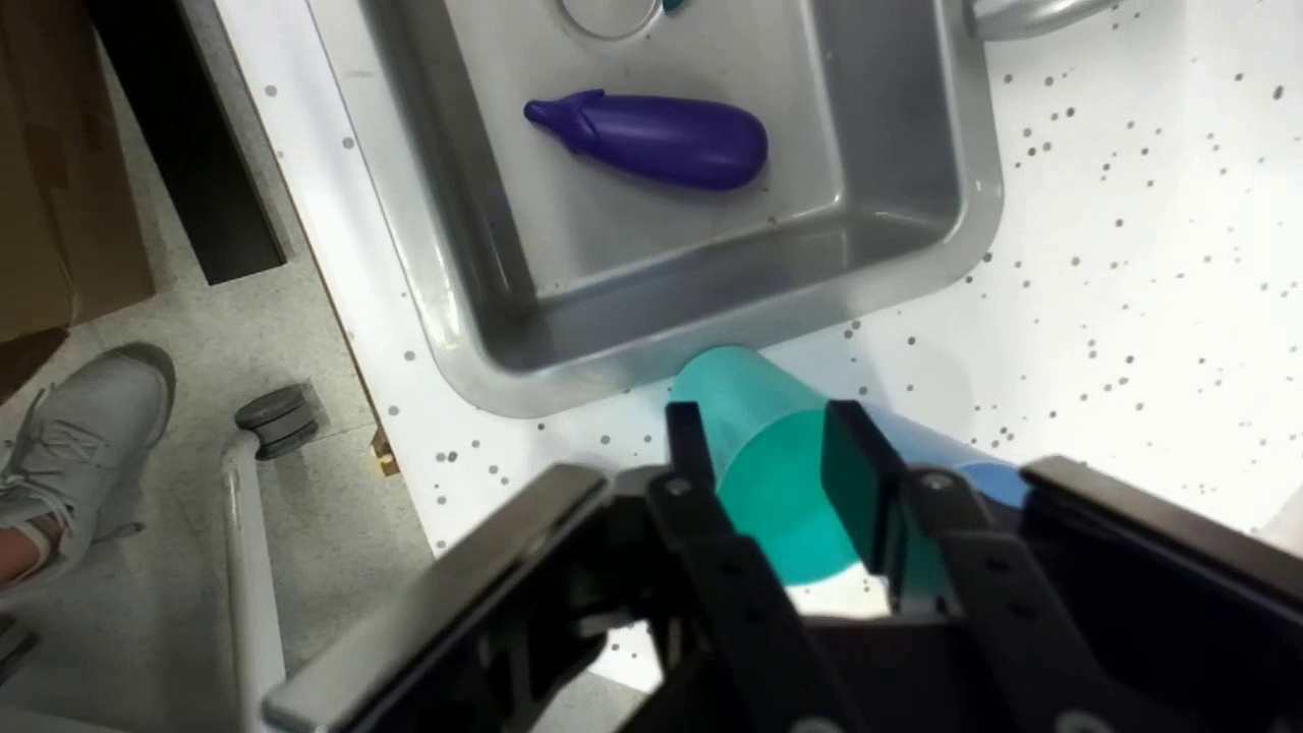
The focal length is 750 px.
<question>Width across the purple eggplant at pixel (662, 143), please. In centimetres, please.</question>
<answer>2.7 centimetres.</answer>
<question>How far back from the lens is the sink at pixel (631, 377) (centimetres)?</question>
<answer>22.2 centimetres.</answer>
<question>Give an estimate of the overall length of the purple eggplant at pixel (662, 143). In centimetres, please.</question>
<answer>8.4 centimetres.</answer>
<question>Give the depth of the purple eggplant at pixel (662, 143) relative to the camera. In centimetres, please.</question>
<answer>25.2 centimetres.</answer>
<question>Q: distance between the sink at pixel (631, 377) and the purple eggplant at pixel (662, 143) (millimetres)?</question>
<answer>85 millimetres.</answer>
